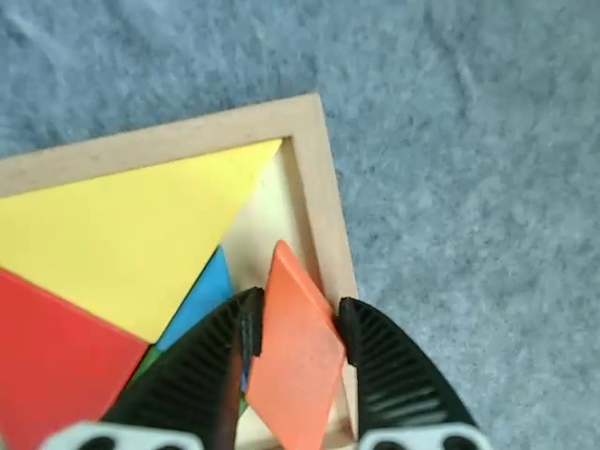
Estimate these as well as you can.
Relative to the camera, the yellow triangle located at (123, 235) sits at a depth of 0.11 m.
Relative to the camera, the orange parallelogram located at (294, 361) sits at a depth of 0.12 m.
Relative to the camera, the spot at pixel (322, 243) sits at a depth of 0.12 m.
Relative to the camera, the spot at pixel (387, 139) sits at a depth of 0.13 m.
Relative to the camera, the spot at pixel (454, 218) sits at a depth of 0.14 m.
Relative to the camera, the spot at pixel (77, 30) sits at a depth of 0.11 m.
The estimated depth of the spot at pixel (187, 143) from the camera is 0.11 m.
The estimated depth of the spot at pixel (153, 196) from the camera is 0.11 m.
